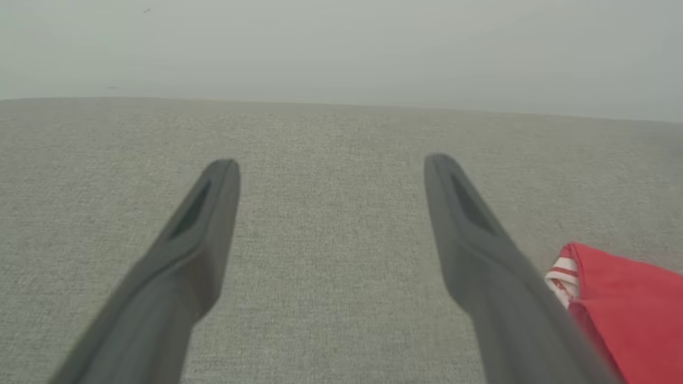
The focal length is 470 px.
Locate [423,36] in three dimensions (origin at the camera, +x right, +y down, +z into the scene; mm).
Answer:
(109, -209, 607)

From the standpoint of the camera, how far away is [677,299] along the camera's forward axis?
0.887ft

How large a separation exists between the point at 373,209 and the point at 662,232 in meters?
0.21

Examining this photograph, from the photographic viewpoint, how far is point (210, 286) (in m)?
0.09

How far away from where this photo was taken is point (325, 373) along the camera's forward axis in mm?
239

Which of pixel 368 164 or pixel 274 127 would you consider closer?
pixel 368 164

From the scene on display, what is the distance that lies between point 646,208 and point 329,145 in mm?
257

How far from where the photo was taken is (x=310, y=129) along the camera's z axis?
43.5 cm

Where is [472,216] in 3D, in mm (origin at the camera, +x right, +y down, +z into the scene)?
(25, 5, 89)

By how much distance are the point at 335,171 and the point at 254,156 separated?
0.07 metres

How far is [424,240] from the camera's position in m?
0.31

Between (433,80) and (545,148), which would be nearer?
(545,148)

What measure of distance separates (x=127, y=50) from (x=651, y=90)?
0.76 metres

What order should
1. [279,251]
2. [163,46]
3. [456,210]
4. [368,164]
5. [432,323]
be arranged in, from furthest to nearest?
[163,46] → [368,164] → [279,251] → [432,323] → [456,210]

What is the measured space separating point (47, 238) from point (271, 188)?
0.476ft

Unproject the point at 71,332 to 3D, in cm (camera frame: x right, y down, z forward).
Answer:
(-13.8, 7.1, 24.9)

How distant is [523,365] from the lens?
0.214 ft

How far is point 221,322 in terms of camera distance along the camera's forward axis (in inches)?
10.12

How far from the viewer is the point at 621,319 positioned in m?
0.26

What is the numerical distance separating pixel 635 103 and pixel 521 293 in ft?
2.48

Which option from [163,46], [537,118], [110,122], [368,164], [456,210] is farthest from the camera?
[163,46]

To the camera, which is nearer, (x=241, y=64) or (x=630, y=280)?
(x=630, y=280)

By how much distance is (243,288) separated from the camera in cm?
27.6
